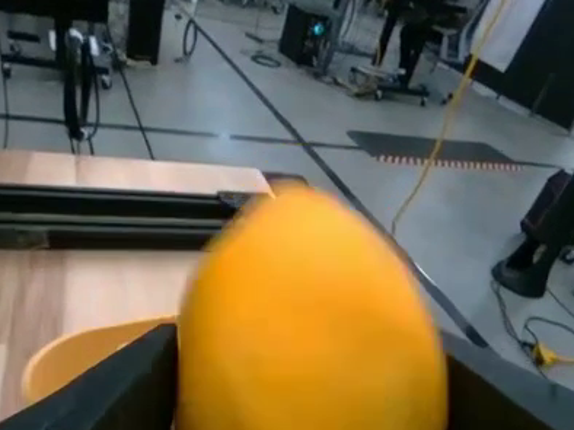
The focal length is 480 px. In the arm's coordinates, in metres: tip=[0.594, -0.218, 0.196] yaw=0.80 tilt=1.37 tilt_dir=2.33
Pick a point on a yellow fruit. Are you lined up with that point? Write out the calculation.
Yellow fruit: at (311, 357)
Where the gripper would land if lowered straight down: (297, 349)
Offset right in the image ≈ -0.005 m (measured parallel to the ground, though from here the point appears right of the landing spot)
Offset up in the image ≈ -0.023 m
Image right, in the arm's axes = (cos(yaw), sin(yaw)) = (cos(0.80), sin(0.80)) = (0.697, 0.717)
Image up, in the arm's axes = (-sin(yaw), cos(yaw)) = (-0.717, 0.697)
Move = offset right × image right + offset up × image up = -0.005 × (0.697, 0.717) + (-0.023) × (-0.717, 0.697) = (0.013, -0.020) m
New position = tip + move = (0.594, -0.218) + (0.013, -0.020) = (0.607, -0.238) m
Length of the move = √(0.013² + (-0.020)²) = 0.024 m
Lined up (within 0.02 m)? 0.024 ≥ 0.02, so no
